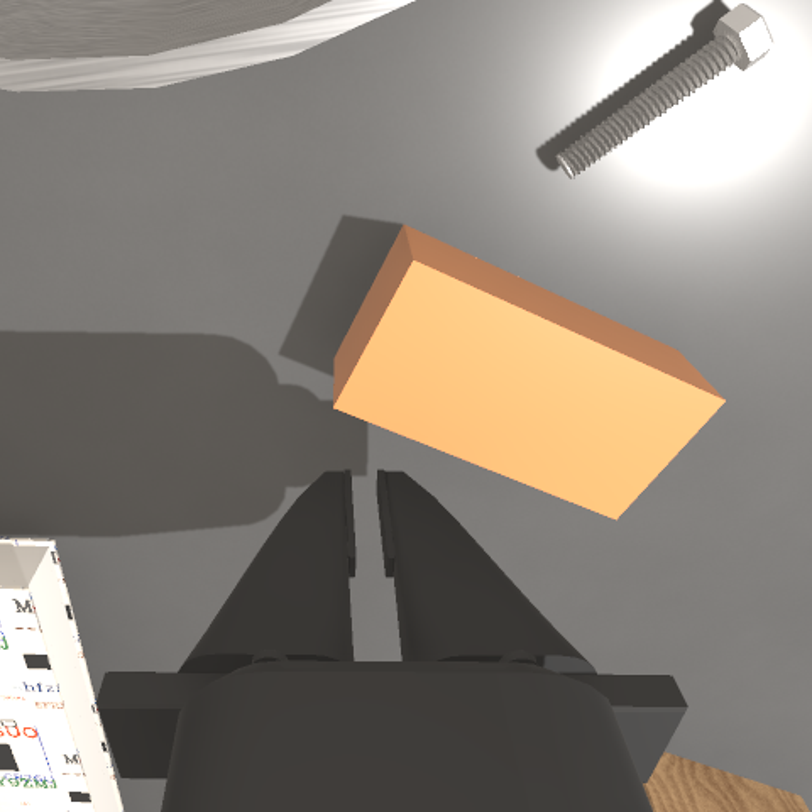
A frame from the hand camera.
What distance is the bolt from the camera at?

Approx. 11.6 centimeters.

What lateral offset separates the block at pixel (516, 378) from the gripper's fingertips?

3.0 centimeters to the right.

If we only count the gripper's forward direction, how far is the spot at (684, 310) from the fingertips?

Approx. 1.9 centimeters.

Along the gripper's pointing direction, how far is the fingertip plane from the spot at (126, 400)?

Approx. 2.2 centimeters.

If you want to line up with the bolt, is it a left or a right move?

Right.

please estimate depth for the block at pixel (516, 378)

Approx. 13.4 centimeters.

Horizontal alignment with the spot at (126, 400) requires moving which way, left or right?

Left.

